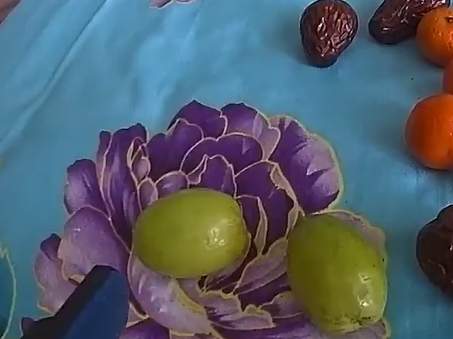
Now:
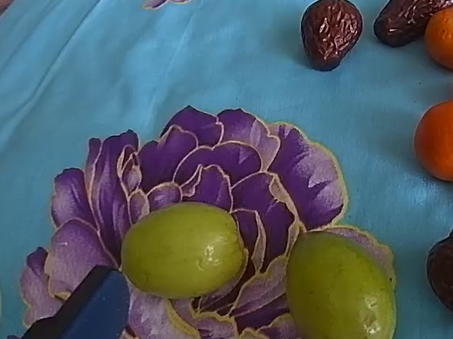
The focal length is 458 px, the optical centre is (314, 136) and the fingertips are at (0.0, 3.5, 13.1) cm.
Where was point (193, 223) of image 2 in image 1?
[200, 207]
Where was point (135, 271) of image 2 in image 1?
[147, 252]
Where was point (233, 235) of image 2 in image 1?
[238, 218]
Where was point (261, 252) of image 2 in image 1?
[263, 235]
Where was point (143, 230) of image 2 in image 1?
[153, 214]
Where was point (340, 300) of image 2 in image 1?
[336, 276]
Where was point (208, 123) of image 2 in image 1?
[213, 116]
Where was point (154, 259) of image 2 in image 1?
[165, 240]
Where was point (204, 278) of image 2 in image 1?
[211, 257]
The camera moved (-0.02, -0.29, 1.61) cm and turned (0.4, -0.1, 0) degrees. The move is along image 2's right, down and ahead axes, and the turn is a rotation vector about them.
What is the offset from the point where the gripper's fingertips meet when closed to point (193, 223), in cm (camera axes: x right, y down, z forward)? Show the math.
In image 1: (200, 207)
Lens distortion: too large to triangulate
Depth ≈ 17.0 cm
Right of the camera ≈ -4.7 cm
Down from the camera ≈ 3.4 cm
From the fingertips = (right, down, depth) − fingertips = (-4.7, 3.4, 17.0) − (0.0, 3.5, 13.1) = (-4.7, -0.1, 3.9) cm
Between the fingers? no
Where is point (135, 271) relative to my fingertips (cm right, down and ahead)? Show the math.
In image 1: (147, 252)
Lens distortion: too large to triangulate
Depth ≈ 16.7 cm
Right of the camera ≈ -7.1 cm
Down from the camera ≈ 5.4 cm
From the fingertips = (right, down, depth) − fingertips = (-7.1, 5.4, 16.7) − (0.0, 3.5, 13.1) = (-7.1, 1.9, 3.6) cm
Between the fingers? no
